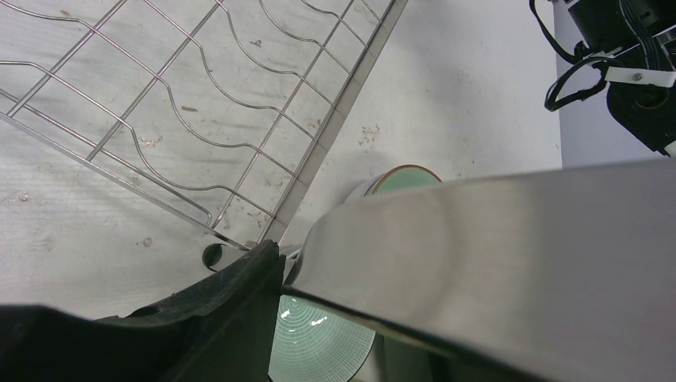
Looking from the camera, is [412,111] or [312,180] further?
[412,111]

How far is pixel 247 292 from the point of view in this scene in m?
0.080

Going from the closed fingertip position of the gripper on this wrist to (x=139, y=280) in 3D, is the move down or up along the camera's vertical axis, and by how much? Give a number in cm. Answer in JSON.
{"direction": "down", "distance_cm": 4.6}

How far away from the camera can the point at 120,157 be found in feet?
0.810

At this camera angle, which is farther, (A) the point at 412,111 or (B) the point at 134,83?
(A) the point at 412,111

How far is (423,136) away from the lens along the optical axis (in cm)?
44.1

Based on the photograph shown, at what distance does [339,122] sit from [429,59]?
182mm

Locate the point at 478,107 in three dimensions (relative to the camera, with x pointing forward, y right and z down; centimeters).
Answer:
(51.7, 21.5, -13.3)

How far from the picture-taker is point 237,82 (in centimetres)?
30.0

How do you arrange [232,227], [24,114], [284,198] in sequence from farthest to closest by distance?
[284,198] > [232,227] > [24,114]

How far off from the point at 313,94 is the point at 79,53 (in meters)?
0.190

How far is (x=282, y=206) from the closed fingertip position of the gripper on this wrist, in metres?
0.177

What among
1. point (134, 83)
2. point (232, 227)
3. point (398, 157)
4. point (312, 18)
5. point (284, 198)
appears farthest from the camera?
point (398, 157)

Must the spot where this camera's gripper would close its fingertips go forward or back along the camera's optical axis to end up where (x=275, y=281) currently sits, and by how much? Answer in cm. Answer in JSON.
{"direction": "back", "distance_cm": 5.9}

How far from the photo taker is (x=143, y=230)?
25.3 centimetres

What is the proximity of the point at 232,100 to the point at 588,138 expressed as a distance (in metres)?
0.731

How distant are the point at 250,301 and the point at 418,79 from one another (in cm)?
42.3

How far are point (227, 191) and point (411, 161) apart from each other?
23.1cm

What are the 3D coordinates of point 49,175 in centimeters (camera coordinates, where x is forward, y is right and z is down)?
(22.3, -18.8, -1.3)

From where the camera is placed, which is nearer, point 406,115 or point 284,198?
point 284,198

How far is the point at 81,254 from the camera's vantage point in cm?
23.1

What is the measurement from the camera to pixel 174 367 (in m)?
0.030

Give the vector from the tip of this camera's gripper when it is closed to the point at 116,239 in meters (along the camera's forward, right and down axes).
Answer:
(0.094, -0.151, 0.015)

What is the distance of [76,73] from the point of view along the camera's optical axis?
0.234m

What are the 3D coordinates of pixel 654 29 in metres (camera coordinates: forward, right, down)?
(0.255, 0.238, -0.124)

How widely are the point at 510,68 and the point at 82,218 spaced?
2.062ft

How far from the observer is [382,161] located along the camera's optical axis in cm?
39.6
